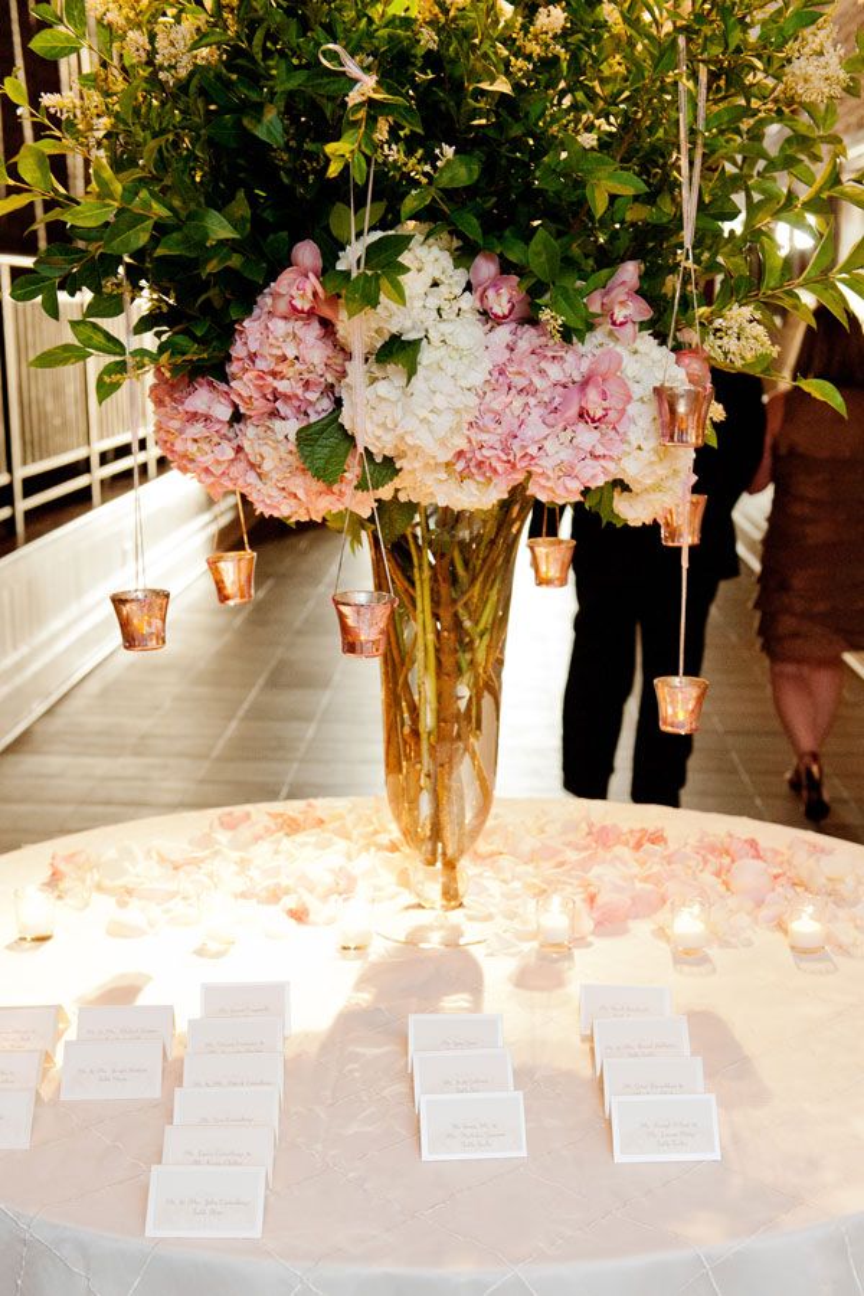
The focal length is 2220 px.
<question>What's the end-to-end length of the escort card at (205, 1201) in m? Digits only.</question>
<answer>0.09</answer>
<question>How far away from the viewer does the dark suit trousers at (615, 674) sit in m? Digits only.</question>
<answer>4.38</answer>
<question>Give the 3D distance separating the pink orchid bloom at (621, 303) and the hanging string with candle at (683, 411). Report lengths in m. Digits only.</question>
<answer>0.12</answer>
<question>What would a ruler say the hanging string with candle at (683, 411) is, lengthwise in m? Digits only.</question>
<answer>0.65</answer>
<question>I'd like the distance from the camera to the tall glass vase at (447, 681). Report lengths in m. Digits only.</question>
<answer>2.29</answer>
